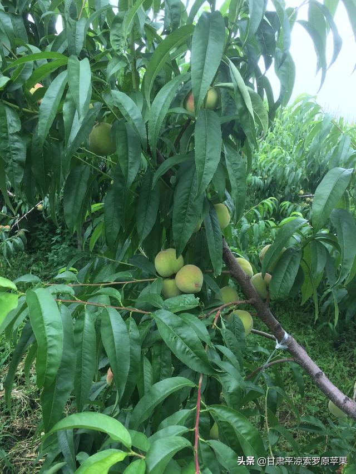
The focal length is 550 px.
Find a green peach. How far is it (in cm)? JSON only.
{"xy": [102, 140], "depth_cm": 110.1}
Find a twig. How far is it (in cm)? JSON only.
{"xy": [198, 408], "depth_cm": 82.6}
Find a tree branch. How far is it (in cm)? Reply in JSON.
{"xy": [103, 305], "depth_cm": 89.2}
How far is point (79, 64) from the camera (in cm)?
90.1
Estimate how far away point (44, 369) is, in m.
0.744
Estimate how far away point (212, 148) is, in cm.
89.1
